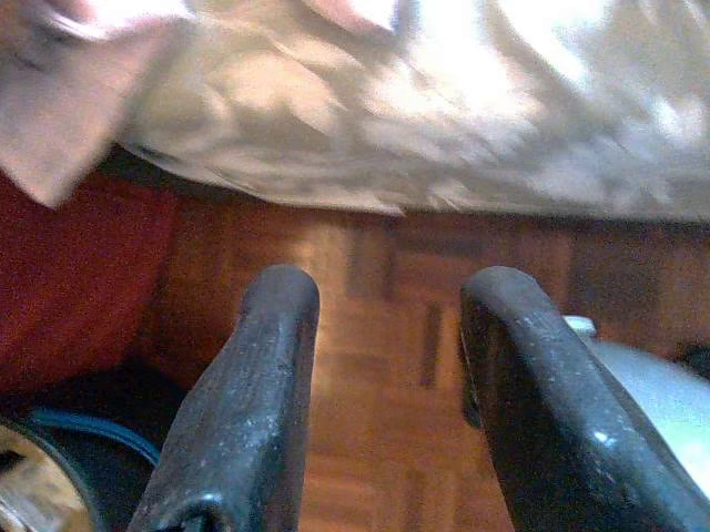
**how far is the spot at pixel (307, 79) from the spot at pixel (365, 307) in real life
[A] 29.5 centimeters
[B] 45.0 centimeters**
[B] 45.0 centimeters

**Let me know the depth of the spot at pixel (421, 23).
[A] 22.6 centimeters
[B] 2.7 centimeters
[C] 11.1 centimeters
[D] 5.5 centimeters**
[A] 22.6 centimeters

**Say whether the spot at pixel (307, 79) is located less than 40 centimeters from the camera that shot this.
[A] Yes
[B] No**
[A] Yes

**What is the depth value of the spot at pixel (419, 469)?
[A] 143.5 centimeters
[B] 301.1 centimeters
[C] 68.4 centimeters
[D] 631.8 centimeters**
[C] 68.4 centimeters

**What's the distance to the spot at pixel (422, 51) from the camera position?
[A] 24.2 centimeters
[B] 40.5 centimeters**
[A] 24.2 centimeters

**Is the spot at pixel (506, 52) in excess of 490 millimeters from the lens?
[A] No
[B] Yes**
[A] No

